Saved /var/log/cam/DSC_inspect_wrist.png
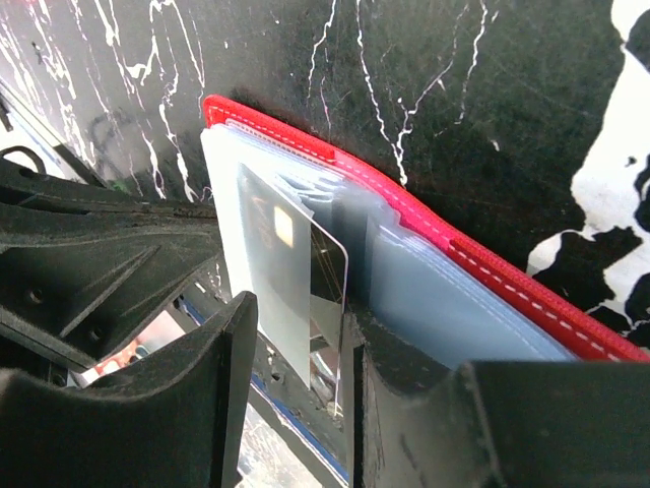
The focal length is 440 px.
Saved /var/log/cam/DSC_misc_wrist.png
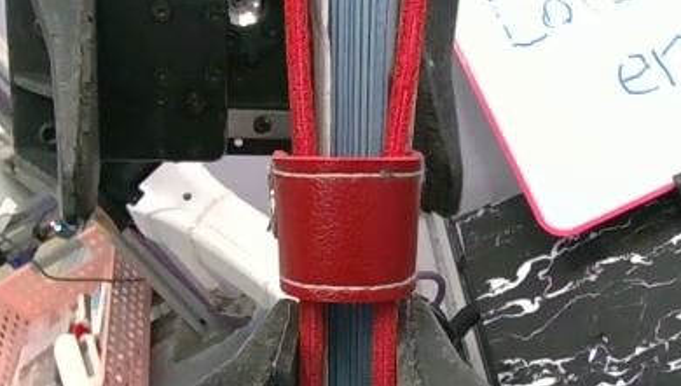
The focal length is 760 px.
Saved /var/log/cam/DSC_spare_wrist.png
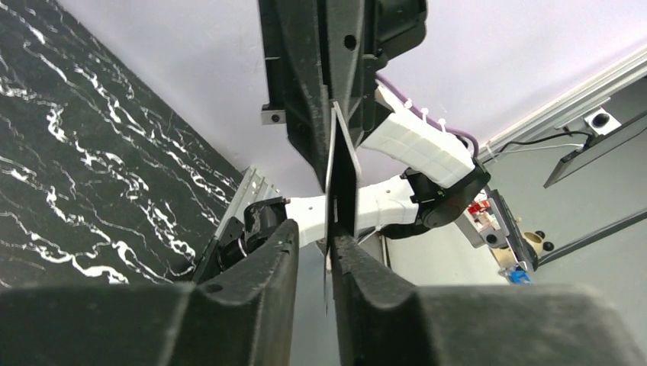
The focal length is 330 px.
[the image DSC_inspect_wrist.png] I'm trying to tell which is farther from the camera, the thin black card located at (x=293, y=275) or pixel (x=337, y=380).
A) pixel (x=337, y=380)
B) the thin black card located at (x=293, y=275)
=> A)
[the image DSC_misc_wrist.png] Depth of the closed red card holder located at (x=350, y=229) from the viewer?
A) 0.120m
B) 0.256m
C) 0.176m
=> A)
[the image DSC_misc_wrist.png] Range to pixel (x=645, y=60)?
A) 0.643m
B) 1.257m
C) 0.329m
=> A)
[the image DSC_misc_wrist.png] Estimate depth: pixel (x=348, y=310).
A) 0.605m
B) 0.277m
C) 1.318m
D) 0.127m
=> D)
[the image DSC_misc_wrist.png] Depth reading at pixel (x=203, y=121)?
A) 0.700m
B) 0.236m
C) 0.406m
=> B)
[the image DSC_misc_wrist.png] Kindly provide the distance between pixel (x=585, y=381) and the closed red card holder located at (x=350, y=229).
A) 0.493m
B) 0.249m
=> A)
